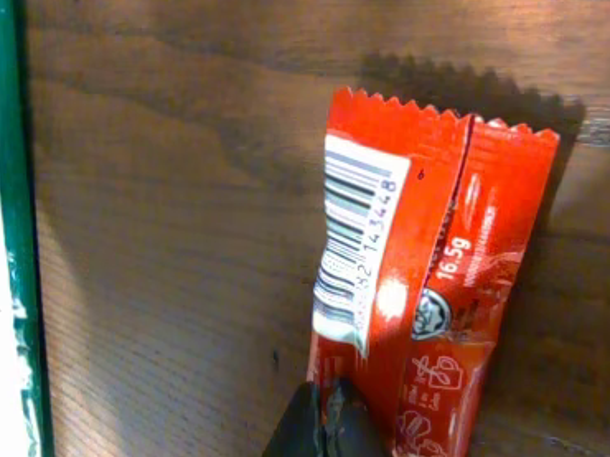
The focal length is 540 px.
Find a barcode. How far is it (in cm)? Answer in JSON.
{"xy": [365, 169], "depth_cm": 8.2}
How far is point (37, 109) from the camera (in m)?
0.158
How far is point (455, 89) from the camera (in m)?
0.078
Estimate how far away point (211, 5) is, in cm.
10.6
